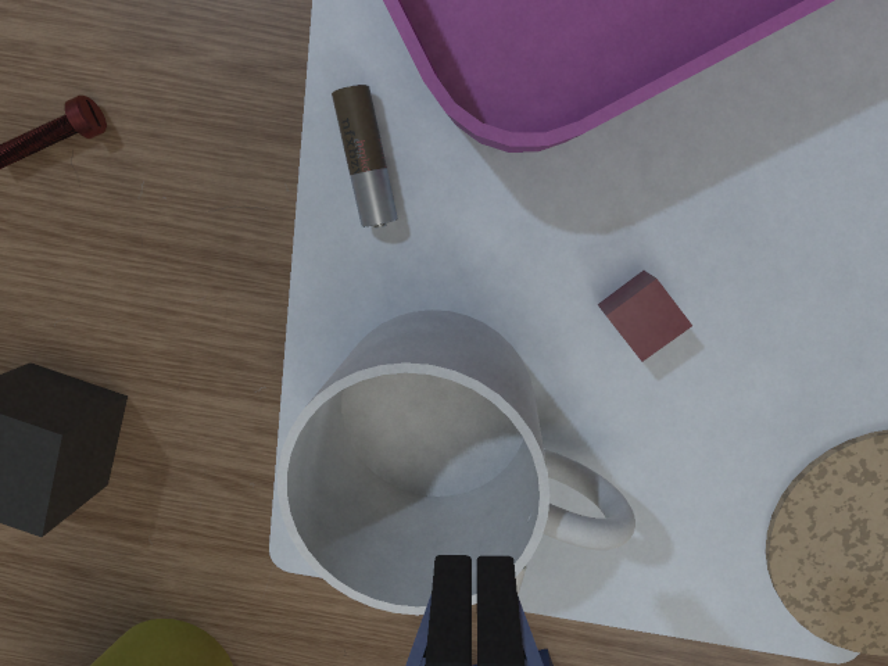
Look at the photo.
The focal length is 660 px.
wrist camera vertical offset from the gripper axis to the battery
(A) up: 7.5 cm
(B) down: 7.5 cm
A
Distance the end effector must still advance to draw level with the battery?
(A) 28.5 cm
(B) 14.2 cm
B
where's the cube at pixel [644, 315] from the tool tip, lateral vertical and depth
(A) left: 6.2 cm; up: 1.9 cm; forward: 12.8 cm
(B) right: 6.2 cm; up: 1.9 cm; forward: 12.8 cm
B
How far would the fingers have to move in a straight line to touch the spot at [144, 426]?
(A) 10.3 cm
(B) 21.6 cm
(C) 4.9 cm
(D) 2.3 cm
B
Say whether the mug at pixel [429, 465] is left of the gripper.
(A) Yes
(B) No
A
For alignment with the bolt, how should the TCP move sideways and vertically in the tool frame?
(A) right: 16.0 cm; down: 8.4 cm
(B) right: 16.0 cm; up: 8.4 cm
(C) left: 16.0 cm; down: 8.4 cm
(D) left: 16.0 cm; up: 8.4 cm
D
